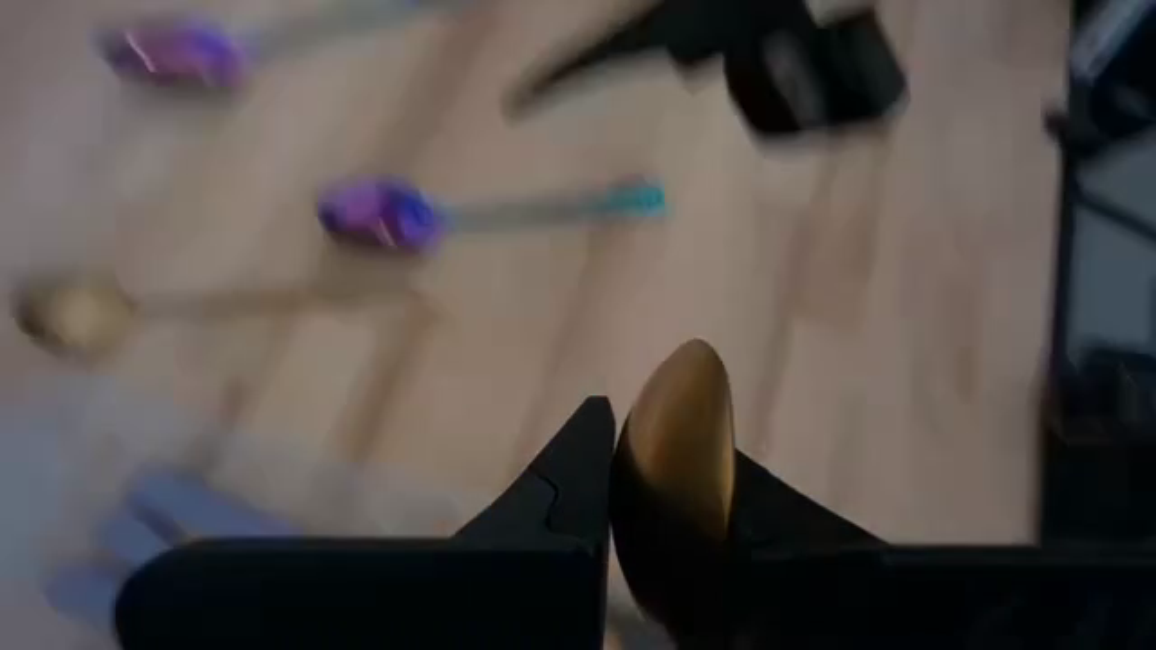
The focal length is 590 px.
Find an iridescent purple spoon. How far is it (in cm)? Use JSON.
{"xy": [374, 210], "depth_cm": 30.8}
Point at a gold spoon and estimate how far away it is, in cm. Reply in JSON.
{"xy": [78, 315], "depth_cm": 27.4}
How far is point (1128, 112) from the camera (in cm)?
51.0
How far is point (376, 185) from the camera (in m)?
0.314
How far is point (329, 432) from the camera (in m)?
0.299
